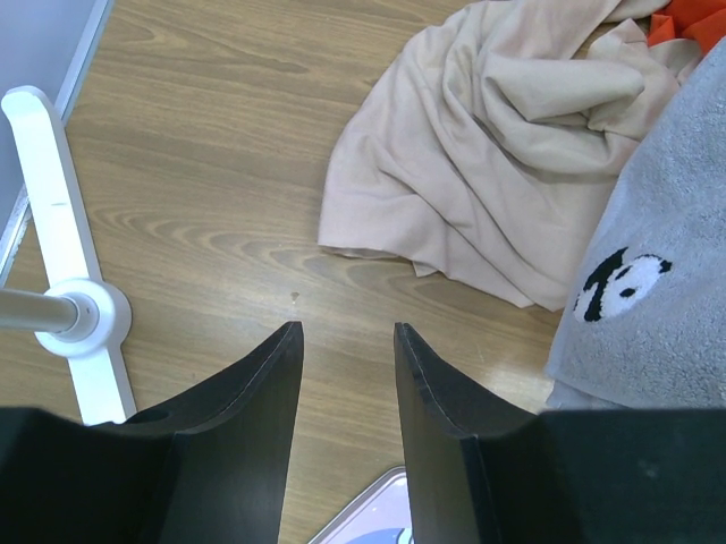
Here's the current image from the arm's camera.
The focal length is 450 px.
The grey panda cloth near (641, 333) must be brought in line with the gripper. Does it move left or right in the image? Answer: left
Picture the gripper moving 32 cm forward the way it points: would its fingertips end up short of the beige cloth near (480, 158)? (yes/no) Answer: No.
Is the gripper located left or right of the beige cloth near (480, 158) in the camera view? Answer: left
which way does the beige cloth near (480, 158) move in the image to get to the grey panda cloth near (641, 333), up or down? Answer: down
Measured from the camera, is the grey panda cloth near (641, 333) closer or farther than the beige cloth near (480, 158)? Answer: closer
